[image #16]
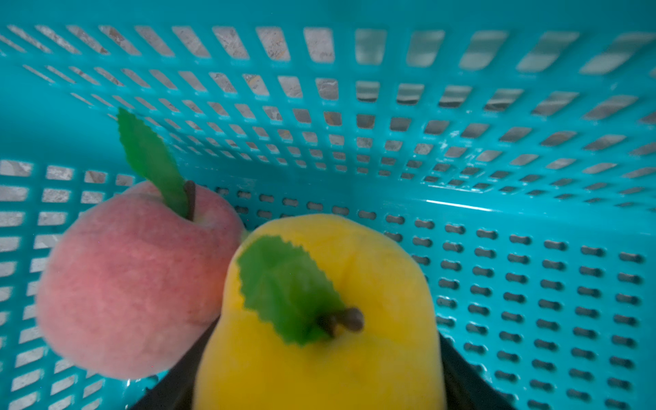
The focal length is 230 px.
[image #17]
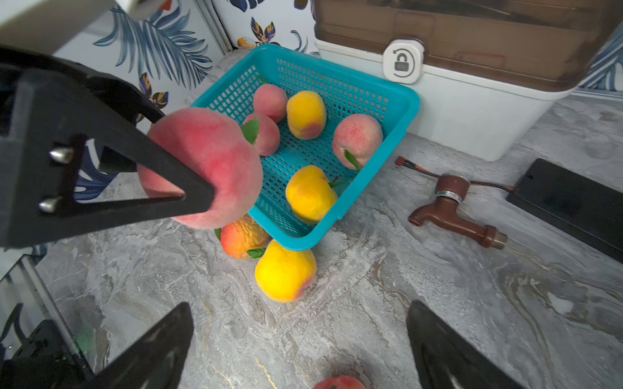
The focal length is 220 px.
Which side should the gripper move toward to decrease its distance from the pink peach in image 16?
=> Left.
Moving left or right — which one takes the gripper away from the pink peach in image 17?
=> Right.
